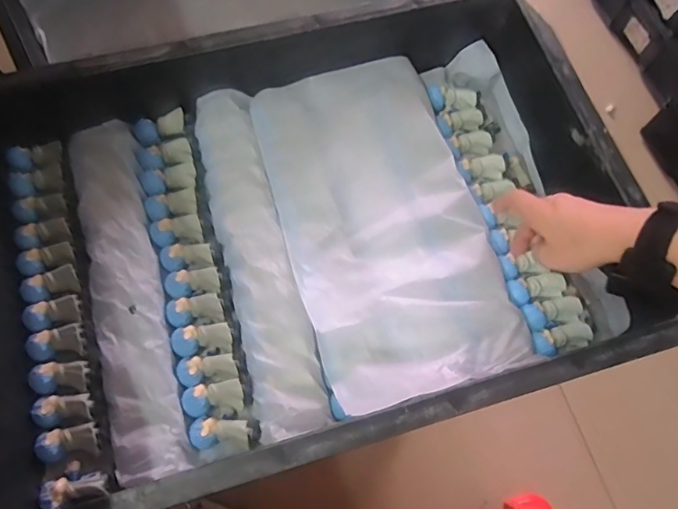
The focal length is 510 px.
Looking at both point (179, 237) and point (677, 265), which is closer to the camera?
point (677, 265)

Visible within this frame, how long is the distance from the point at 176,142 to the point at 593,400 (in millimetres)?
863

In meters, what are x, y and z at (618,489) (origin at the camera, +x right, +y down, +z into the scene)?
(0.514, 0.433, 0.903)

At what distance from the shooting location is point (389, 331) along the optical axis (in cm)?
45.6

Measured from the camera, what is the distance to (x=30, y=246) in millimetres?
494

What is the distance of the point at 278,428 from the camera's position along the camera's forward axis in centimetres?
40.9

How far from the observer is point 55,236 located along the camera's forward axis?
0.49m

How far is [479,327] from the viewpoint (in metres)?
0.46

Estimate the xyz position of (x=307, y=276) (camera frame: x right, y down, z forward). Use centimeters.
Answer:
(-3.0, 2.1, 46.8)

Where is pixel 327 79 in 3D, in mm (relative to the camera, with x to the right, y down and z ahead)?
(-12, -186, 554)

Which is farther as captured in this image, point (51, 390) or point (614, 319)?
point (614, 319)

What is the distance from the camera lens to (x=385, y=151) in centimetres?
52.4

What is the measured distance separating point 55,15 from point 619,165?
0.82 metres

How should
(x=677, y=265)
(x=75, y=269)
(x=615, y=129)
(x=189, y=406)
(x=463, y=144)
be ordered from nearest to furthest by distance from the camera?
(x=677, y=265) → (x=189, y=406) → (x=75, y=269) → (x=463, y=144) → (x=615, y=129)

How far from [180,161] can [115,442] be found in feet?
0.92

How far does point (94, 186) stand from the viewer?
0.50 m

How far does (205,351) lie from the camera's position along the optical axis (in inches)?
18.31

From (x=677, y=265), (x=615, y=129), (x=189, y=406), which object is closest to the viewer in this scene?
(x=677, y=265)

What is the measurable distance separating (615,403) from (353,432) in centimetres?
76.5

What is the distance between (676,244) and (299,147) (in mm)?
345

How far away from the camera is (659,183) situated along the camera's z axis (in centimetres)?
118.7

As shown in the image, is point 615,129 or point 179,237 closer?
point 179,237

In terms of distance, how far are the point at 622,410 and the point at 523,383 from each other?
68.2 centimetres
